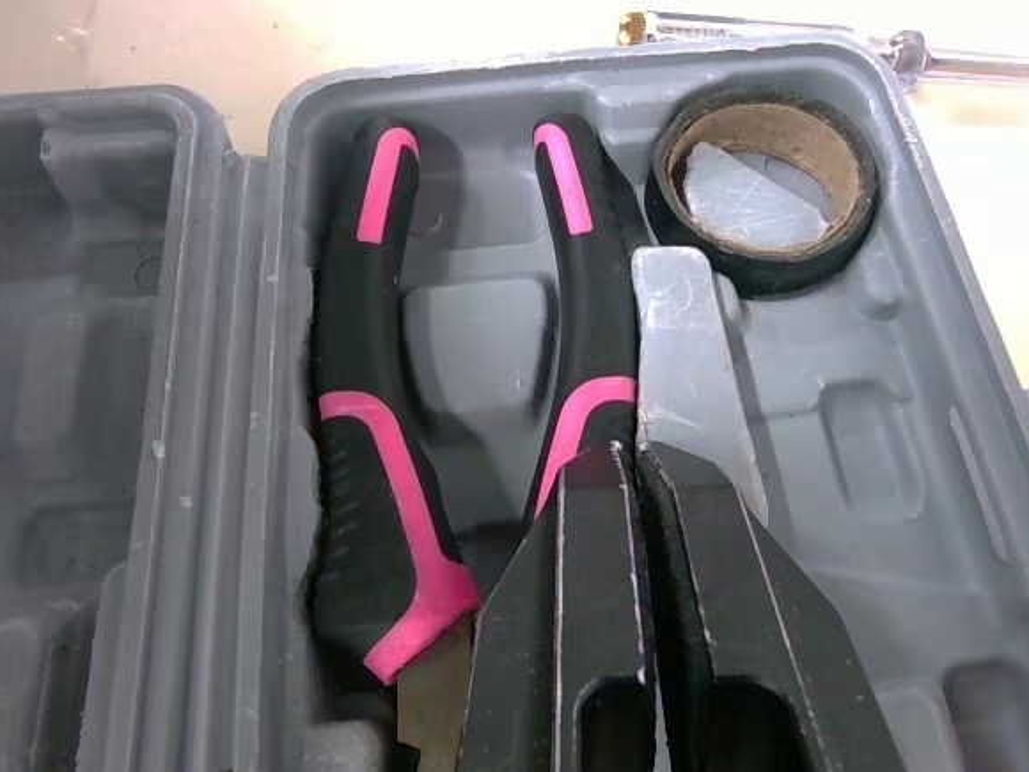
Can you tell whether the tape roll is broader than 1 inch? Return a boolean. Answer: true
